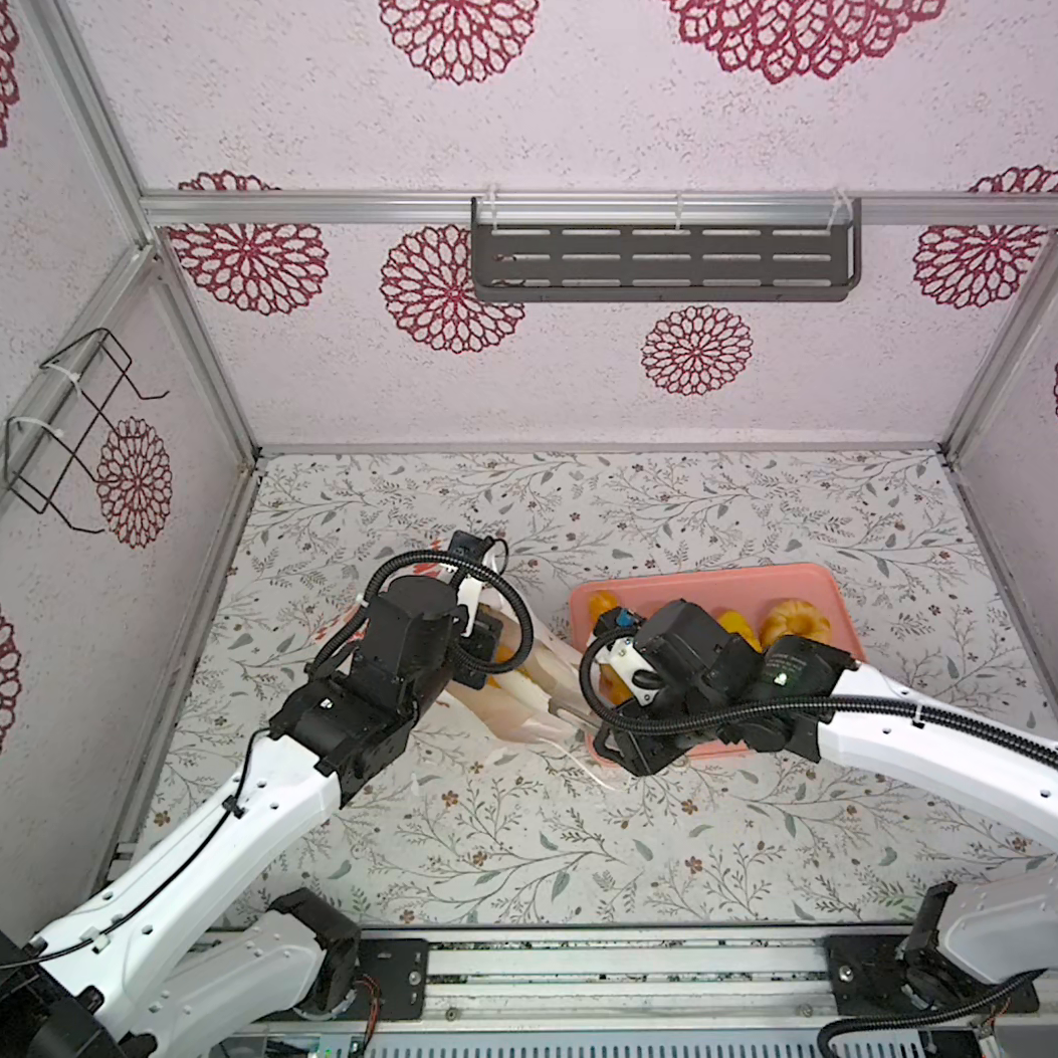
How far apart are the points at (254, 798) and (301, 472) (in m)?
0.80
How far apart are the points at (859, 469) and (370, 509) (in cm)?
78.8
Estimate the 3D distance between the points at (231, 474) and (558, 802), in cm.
79.8
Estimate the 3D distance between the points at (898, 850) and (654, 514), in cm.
55.0
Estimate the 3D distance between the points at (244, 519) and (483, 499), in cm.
37.3
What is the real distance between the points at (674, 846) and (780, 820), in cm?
12.8
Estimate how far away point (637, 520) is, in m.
1.15
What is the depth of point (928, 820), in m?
0.86
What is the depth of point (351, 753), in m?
0.53
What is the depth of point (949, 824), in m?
0.86
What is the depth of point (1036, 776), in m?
0.46
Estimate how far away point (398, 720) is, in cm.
57.4
